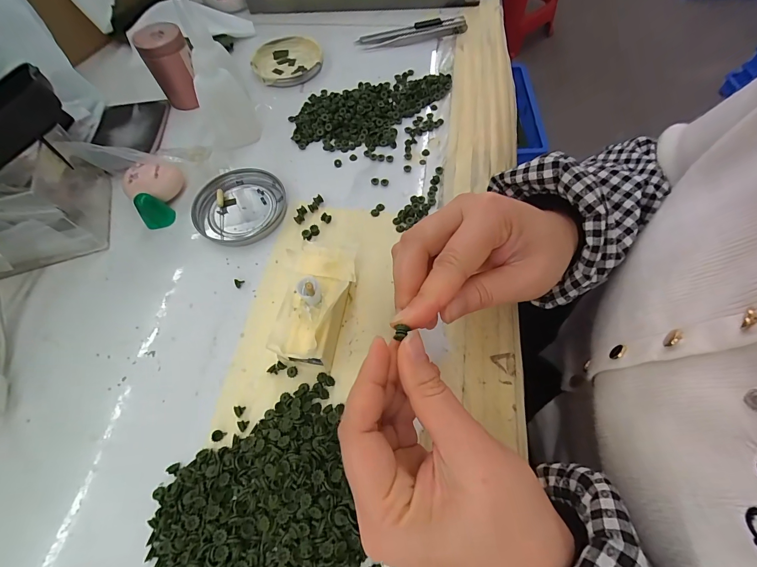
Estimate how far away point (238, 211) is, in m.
0.30
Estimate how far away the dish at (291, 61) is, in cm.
40.1
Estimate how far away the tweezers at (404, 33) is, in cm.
41.4
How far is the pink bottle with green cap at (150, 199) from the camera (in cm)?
30.3
